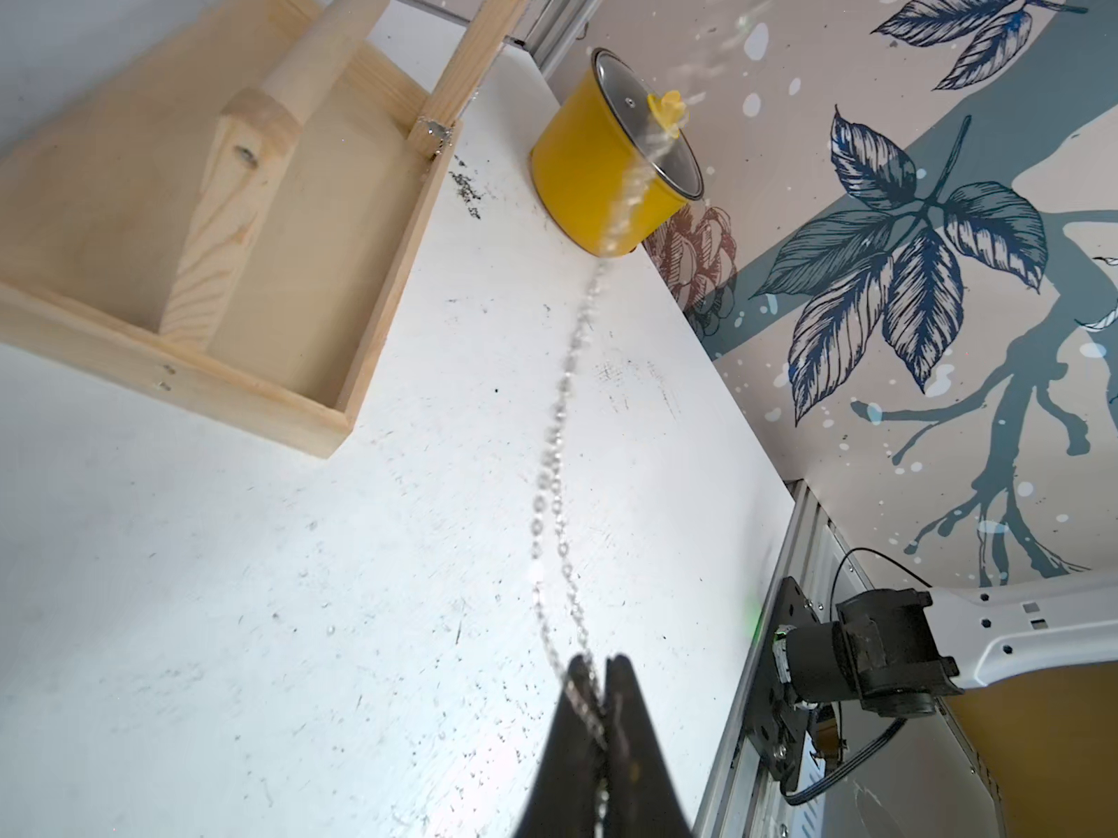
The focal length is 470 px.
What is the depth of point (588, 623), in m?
0.333
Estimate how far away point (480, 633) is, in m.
0.277
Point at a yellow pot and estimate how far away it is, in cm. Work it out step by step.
Position in the image: (615, 172)
Edge pixels: (551, 120), (683, 204)
Apparent span = sqrt((683 - 551)**2 + (204 - 120)**2) = 156 px
Physical span ~ 15.8 cm
Depth = focal length * physical span / apparent span = 470 * 15.8 / 156 = 47.6 cm
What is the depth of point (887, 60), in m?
0.505
